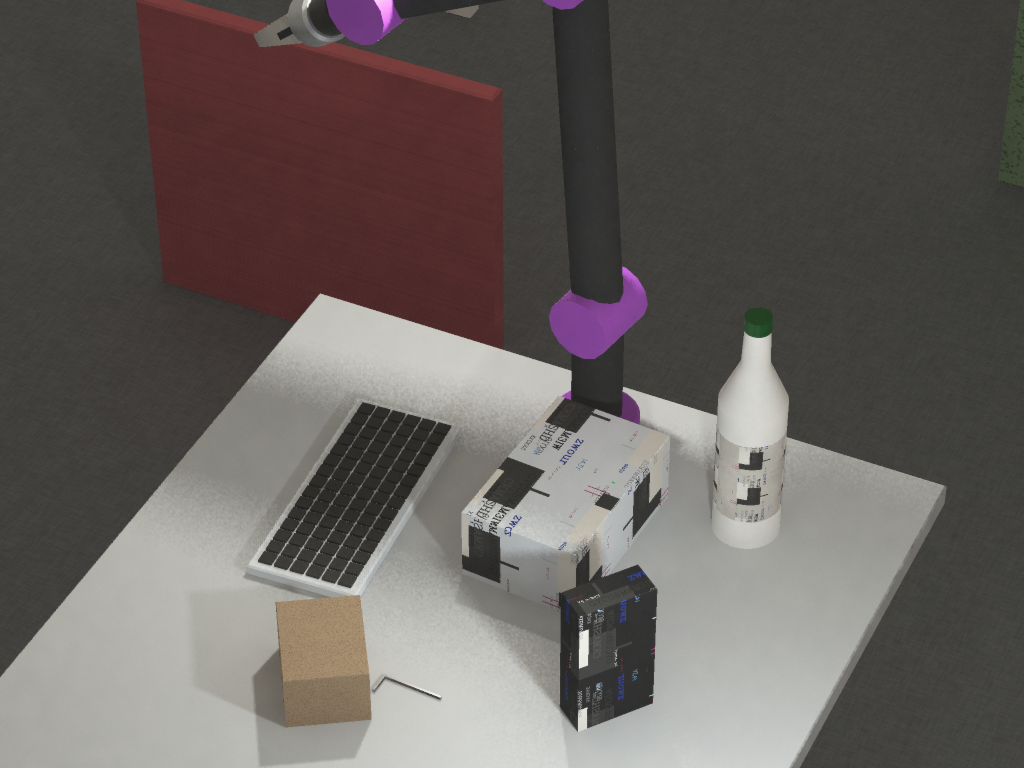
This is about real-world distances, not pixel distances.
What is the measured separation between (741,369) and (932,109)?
7.804 ft

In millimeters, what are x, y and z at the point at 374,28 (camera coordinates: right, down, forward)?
(-144, -372, 3235)

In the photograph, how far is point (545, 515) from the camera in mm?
3311

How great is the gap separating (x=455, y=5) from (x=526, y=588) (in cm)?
63.1

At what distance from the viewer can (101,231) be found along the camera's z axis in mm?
5288

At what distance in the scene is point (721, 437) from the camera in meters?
3.326

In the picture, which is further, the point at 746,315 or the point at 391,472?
the point at 391,472

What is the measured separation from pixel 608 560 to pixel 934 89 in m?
2.443

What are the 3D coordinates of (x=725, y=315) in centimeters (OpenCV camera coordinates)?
(35.3, -11.3, 511.2)

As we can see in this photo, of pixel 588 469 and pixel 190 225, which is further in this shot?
pixel 190 225

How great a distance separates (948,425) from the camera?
490.2 centimetres

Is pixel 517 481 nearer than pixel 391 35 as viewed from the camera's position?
Yes

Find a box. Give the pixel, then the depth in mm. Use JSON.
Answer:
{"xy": [565, 503], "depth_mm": 3325}

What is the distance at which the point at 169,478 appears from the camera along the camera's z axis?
349.6 cm

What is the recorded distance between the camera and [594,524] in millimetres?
3300

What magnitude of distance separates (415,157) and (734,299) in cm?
68.4

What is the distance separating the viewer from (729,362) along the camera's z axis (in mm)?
5021

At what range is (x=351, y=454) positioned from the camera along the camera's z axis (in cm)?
350.0
